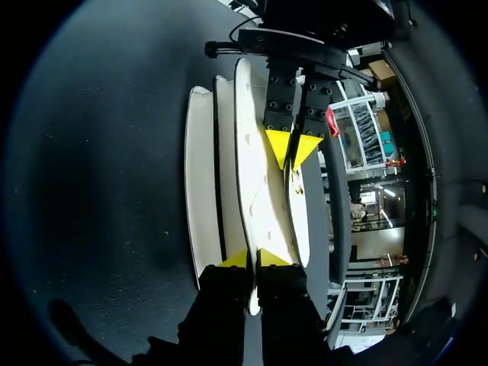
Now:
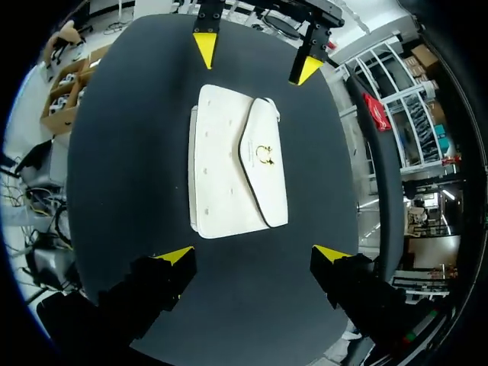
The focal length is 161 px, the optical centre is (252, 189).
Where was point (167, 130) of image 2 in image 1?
[141, 118]
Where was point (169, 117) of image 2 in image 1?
[147, 96]
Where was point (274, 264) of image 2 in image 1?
hidden
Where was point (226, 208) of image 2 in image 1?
hidden
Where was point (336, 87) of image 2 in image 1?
hidden
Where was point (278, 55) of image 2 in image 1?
hidden
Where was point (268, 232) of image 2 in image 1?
hidden
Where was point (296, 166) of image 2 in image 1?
hidden
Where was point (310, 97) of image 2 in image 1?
hidden
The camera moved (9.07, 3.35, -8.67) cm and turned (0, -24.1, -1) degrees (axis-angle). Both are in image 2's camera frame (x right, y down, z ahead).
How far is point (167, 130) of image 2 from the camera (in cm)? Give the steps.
In image 1: (141, 118)
Lens distortion: too large to triangulate
Estimated depth ≈ 20.8 cm
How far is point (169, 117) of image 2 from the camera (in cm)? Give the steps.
In image 1: (147, 96)
Lens distortion: too large to triangulate
Estimated depth ≈ 21.1 cm
